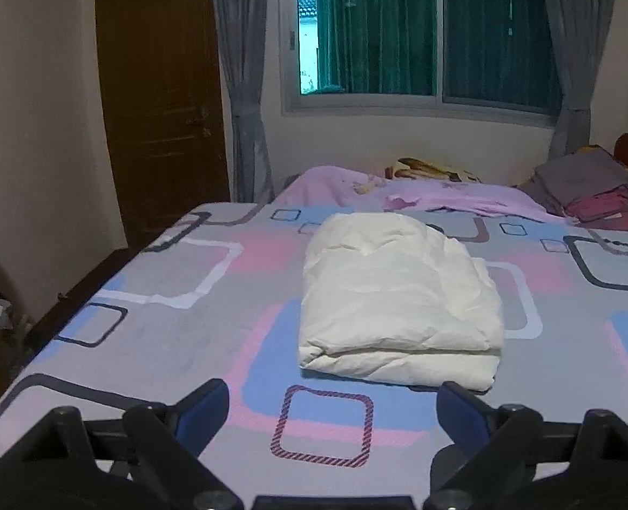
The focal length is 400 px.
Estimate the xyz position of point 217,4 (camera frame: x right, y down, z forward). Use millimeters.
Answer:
(-514, -1316, 1768)

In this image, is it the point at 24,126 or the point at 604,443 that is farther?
the point at 24,126

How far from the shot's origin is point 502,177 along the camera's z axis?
2115mm

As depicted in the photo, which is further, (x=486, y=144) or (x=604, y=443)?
(x=486, y=144)

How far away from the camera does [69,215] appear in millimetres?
2230

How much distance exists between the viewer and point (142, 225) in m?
2.551

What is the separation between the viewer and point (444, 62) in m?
1.967

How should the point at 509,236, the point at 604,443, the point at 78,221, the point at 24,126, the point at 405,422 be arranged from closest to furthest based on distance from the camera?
the point at 604,443
the point at 405,422
the point at 509,236
the point at 24,126
the point at 78,221

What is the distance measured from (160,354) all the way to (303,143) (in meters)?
1.861

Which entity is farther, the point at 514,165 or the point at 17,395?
the point at 514,165

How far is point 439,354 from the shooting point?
1.245ft

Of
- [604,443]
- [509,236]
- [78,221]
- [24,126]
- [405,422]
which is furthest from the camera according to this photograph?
[78,221]

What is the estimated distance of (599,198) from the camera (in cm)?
146.2

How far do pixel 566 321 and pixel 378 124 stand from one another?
178.4cm

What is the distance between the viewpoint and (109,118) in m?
2.289

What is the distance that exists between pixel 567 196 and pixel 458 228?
3.644 ft

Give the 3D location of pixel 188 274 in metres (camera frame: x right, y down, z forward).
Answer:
(-0.233, 0.034, 0.719)

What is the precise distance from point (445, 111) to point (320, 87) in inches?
27.74

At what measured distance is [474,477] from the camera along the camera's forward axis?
6.4cm

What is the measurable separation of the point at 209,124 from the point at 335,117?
72.4 cm

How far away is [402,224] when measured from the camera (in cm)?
52.0

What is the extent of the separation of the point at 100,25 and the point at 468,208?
8.115 ft

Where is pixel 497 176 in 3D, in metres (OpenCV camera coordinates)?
(1.044, -0.469, 2.120)
